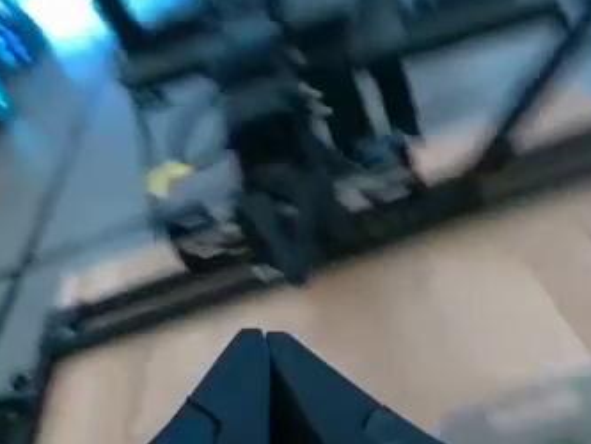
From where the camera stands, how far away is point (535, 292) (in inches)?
21.06

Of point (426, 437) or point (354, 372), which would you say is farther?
point (354, 372)

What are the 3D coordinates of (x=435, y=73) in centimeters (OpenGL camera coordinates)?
(20.4, 22.0, -91.1)

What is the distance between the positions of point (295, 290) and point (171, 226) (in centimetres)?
25.2

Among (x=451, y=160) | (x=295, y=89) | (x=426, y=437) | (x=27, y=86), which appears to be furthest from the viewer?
(x=27, y=86)

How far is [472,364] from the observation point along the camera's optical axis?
49.4 centimetres

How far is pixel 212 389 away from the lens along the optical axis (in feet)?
0.251

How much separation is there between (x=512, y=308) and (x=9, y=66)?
4.468 m

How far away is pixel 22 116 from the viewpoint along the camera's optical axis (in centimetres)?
403.5

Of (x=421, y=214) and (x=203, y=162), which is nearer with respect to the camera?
(x=203, y=162)

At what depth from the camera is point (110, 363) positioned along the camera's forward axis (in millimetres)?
641

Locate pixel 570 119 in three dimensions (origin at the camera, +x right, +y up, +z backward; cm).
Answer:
(29.8, 11.0, -68.4)

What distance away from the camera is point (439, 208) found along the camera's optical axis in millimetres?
632

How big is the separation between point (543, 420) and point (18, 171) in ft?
10.974

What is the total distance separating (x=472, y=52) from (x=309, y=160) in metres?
0.576

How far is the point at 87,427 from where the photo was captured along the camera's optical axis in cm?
57.5

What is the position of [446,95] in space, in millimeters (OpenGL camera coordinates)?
(221, 188, -913)

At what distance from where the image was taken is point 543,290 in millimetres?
531

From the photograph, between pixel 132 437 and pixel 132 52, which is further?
pixel 132 52

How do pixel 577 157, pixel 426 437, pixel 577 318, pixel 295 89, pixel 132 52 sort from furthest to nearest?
pixel 132 52
pixel 577 157
pixel 577 318
pixel 295 89
pixel 426 437

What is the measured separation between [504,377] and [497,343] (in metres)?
0.035

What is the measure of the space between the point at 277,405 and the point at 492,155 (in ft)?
1.853

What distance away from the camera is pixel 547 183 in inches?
24.64
